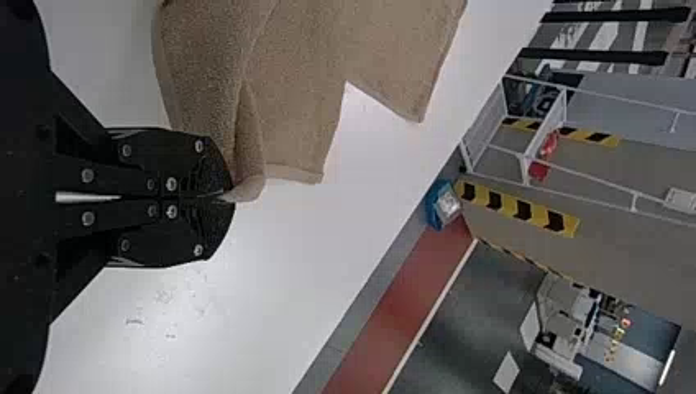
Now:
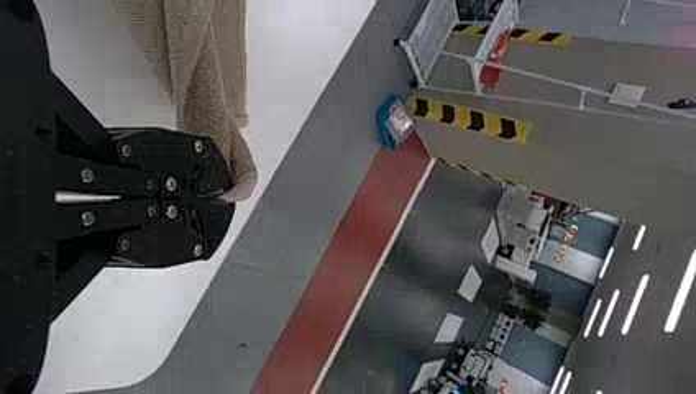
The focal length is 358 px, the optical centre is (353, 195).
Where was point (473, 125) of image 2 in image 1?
[520, 214]
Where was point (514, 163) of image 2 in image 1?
[561, 255]
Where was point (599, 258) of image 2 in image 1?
[658, 361]
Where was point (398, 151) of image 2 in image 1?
[442, 232]
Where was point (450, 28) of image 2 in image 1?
[499, 122]
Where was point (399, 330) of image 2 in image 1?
out of view
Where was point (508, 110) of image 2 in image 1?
[555, 204]
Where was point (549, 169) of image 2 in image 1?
[598, 266]
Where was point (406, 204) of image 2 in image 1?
[445, 283]
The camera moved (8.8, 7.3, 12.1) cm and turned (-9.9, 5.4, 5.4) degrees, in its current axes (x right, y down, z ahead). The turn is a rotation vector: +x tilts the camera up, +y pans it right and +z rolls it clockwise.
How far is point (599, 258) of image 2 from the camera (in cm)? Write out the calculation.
Same point in image 1: (658, 361)
Lens distortion: small
Corrected for the turn = (658, 361) rotated by (9.9, -5.4, -5.4) degrees = (600, 258)
Shift in x = 600 − 599 = 1 px, too small to triangulate
Depth by eye ≈ 1242.0 cm
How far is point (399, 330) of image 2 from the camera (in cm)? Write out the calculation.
Same point in image 1: out of view, so can't triangulate
Depth by eye ≈ 428.8 cm
